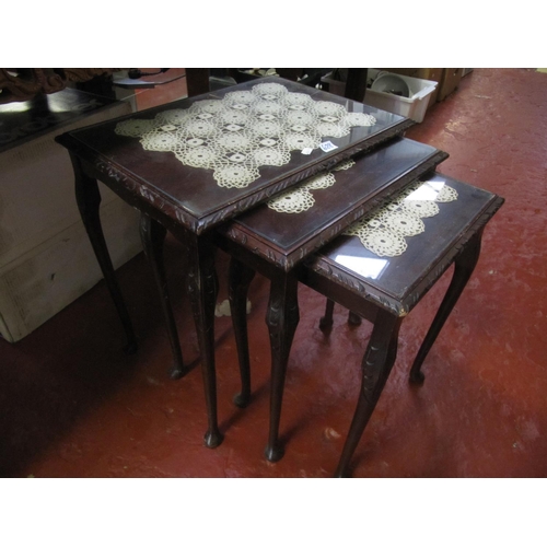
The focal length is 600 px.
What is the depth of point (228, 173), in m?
0.92
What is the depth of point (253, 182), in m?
0.91
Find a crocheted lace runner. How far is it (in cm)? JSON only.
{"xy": [244, 130], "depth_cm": 103.6}
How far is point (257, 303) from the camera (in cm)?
146.0
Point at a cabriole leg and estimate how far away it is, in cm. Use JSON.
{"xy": [372, 382], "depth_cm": 88.3}
